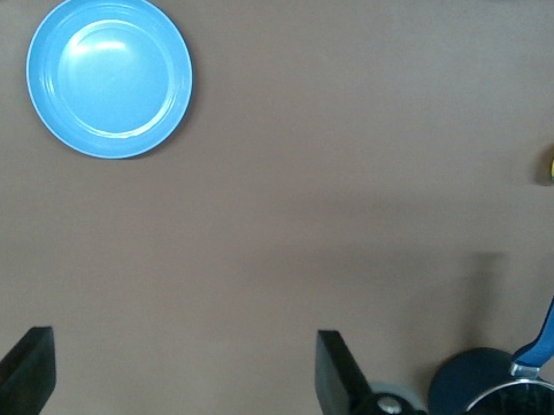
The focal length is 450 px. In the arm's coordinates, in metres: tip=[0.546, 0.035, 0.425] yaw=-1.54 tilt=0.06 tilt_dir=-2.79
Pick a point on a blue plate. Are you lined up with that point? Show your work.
Blue plate: at (109, 72)
Going straight down, the gripper lands at: (201, 170)
Gap right in the image ≈ -0.112 m
Gap up in the image ≈ 0.124 m
Image right, in the arm's axes = (cos(yaw), sin(yaw)) = (cos(-1.54), sin(-1.54)) = (0.031, -1.000)
Image up, in the arm's axes = (-sin(yaw), cos(yaw)) = (1.000, 0.031)
Move = gap right × image right + gap up × image up = -0.112 × (0.031, -1.000) + 0.124 × (1.000, 0.031) = (0.121, 0.116) m
Goal = tip + move = (0.546, 0.035) + (0.121, 0.116) = (0.667, 0.151) m
Distance to move = √(0.121² + 0.116²) = 0.168 m
Lined up (within 0.02 m)? 0.168 ≥ 0.02, so no
